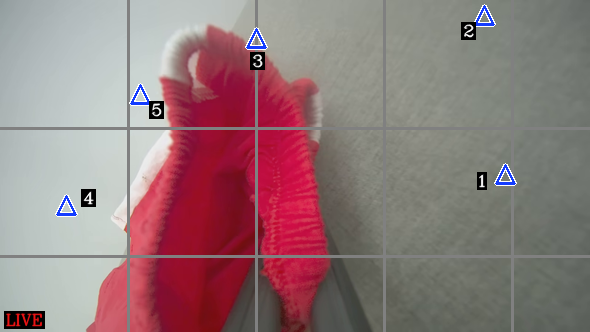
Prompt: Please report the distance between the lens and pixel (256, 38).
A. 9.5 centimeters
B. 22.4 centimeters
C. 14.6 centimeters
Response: B

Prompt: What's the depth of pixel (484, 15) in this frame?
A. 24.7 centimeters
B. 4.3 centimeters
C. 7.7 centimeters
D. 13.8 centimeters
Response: C

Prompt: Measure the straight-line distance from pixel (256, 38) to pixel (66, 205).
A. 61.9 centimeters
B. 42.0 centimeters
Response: A

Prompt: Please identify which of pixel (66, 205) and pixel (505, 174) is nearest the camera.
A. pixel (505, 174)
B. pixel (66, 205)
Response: A

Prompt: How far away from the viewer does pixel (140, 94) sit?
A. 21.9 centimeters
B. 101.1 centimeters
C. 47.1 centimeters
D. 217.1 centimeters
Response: C

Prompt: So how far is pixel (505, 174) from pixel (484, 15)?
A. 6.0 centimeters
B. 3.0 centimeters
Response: A

